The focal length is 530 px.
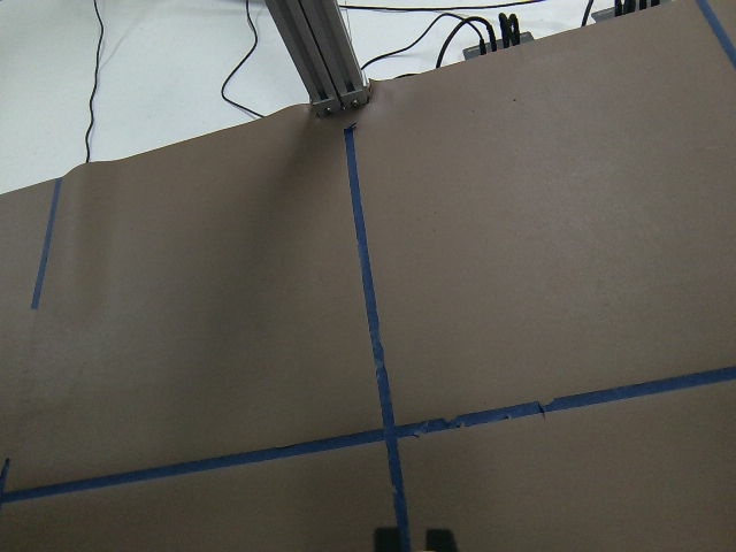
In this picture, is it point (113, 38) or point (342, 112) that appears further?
point (113, 38)

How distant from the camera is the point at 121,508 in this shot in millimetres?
487

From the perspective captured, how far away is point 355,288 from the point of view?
52.5 cm

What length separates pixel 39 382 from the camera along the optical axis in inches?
22.52

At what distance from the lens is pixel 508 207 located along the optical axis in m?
0.520

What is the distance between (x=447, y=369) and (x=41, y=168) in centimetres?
80.1

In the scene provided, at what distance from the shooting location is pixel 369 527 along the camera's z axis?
0.427m

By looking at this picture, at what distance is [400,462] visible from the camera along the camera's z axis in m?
0.443

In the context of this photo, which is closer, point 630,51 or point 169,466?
point 169,466

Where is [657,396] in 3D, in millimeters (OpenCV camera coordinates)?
(225, 95, 416)

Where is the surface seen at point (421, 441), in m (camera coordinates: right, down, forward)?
(0.044, 0.140, 0.446)

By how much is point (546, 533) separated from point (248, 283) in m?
0.357

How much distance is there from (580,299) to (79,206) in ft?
1.965

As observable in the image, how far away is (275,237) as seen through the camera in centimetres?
57.6

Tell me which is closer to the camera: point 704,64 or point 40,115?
point 704,64

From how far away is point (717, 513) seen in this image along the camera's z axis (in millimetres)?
373

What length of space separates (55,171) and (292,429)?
682mm

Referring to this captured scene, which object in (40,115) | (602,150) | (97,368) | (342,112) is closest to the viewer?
(602,150)

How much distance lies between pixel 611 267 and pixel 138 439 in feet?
1.537

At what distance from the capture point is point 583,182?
512 mm

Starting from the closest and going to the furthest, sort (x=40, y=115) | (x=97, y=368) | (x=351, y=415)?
(x=351, y=415) → (x=97, y=368) → (x=40, y=115)

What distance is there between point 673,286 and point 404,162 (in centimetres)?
28.5

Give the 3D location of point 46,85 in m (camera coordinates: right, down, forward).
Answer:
(-0.610, -0.356, 1.000)
